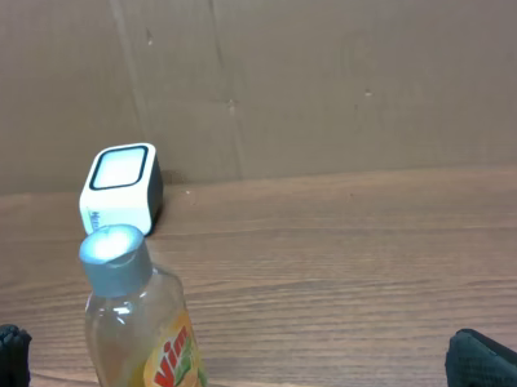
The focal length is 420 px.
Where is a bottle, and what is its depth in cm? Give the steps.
Location: (142, 347)
Edge pixels: (89, 349), (189, 319)
Size in pixels = sqrt((189 - 89)^2 + (349 - 319)^2) = 104 px
Actual size ≈ 5.1 cm
Distance = focal length * actual size / size in pixels = 420 * 5.1 / 104 = 20.6 cm
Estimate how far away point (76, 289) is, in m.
0.457
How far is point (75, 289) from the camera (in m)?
0.458
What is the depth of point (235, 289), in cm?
41.5
